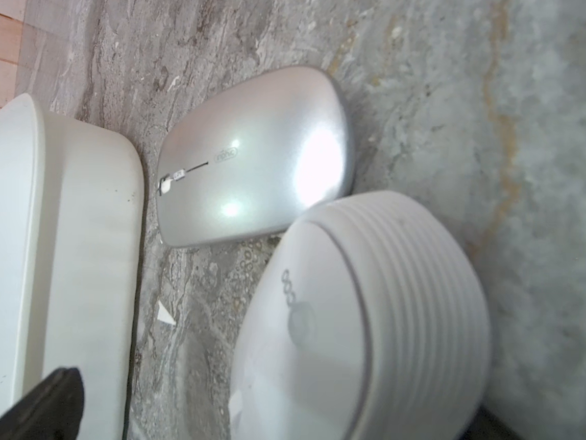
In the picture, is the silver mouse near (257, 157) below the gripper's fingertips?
no
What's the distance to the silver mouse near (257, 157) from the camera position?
4.4 in
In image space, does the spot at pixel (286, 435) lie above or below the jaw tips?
below
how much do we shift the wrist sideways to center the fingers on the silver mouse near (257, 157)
0.2 in right
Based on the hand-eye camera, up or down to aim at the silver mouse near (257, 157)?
up
